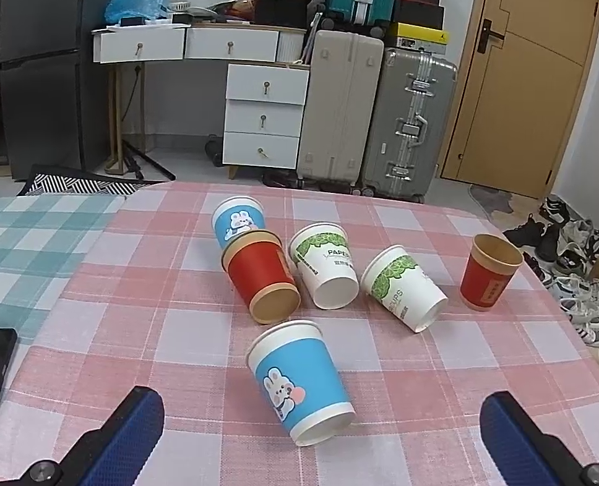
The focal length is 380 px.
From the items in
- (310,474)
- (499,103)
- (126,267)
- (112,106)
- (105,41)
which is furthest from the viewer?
(499,103)

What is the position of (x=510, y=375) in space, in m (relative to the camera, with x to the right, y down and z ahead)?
(0.241, 0.147, 0.366)

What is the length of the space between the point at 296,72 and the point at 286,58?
0.088 metres

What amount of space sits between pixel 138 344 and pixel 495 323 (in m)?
0.432

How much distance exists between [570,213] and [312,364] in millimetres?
2633

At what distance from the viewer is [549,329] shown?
1.454 ft

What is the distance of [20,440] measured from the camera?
0.231 meters

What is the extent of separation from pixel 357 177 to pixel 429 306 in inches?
58.48

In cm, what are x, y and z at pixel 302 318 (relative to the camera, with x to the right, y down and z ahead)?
(0.3, 8.3, 41.7)

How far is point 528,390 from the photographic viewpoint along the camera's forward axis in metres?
0.348

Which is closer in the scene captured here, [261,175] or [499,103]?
[261,175]

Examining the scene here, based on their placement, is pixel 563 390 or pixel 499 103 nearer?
pixel 563 390

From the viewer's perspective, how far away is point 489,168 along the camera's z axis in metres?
2.312

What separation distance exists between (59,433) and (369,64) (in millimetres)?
1663

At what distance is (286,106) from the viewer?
5.366 ft

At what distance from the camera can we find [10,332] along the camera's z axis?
0.417 meters

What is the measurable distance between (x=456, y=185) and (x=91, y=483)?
2.499 meters

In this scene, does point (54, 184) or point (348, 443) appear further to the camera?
point (54, 184)

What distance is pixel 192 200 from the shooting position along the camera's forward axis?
0.632 metres

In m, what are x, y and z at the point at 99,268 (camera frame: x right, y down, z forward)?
(-0.261, 0.027, 0.447)

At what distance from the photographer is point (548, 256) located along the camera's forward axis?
5.056 feet

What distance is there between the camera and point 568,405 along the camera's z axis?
1.078ft

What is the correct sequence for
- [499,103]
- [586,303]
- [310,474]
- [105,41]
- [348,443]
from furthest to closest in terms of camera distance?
[499,103]
[105,41]
[586,303]
[348,443]
[310,474]
